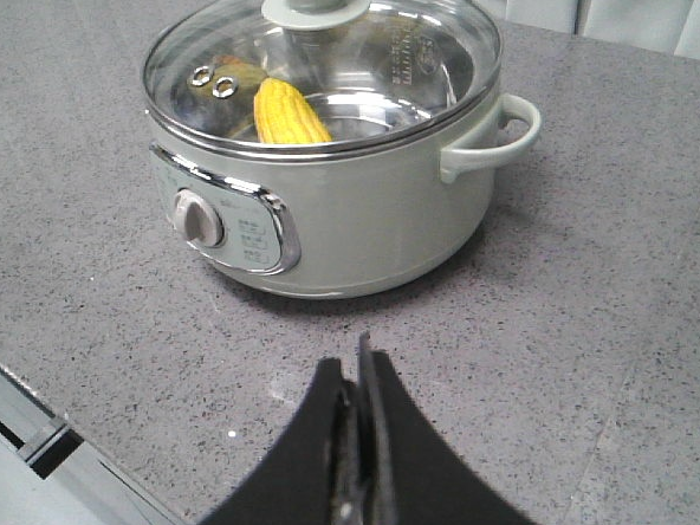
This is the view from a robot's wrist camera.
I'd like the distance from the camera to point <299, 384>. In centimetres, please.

37.1 centimetres.

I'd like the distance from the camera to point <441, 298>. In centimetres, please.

41.2 centimetres.

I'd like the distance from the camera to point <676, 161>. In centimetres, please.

50.1 centimetres.

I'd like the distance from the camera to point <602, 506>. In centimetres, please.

30.9 centimetres.

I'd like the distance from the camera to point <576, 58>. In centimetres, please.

63.3 centimetres.

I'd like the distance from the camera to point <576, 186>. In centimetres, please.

48.7 centimetres.

